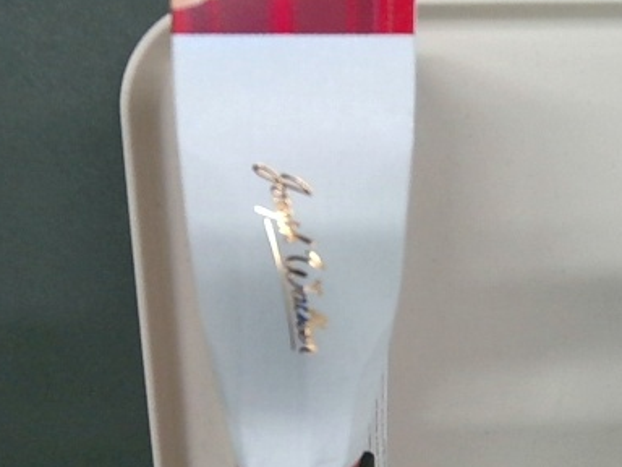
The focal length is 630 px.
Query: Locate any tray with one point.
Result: [614, 286]
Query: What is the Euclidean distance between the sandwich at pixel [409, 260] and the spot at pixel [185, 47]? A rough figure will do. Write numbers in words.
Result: not visible
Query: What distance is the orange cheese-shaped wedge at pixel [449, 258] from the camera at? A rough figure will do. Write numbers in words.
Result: orange cheese-shaped wedge not visible
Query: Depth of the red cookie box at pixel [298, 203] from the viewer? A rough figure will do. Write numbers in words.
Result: four inches
